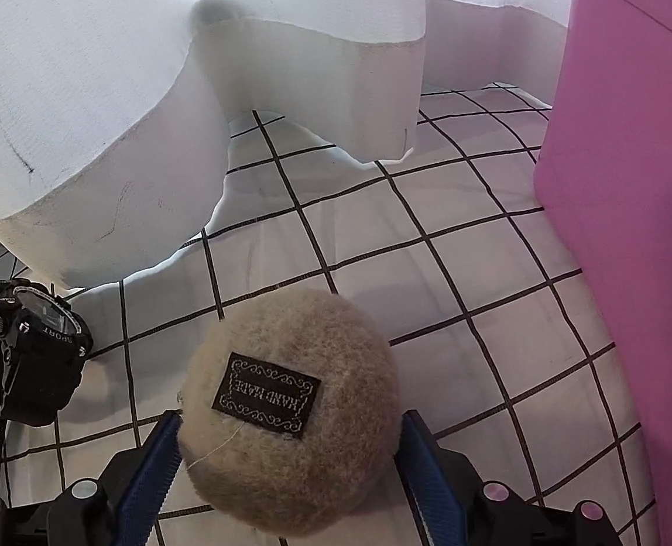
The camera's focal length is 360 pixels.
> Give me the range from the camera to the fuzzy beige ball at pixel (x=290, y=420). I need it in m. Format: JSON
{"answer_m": 0.082}
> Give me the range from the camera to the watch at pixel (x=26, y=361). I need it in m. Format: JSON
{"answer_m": 0.093}
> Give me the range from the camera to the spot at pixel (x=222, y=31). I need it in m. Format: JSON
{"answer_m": 0.160}
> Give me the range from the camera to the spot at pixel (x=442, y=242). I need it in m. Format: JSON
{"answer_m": 0.158}
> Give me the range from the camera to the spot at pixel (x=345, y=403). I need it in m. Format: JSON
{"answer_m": 0.087}
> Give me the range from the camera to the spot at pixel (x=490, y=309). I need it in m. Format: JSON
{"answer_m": 0.141}
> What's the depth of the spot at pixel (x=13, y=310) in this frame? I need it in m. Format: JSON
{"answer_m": 0.096}
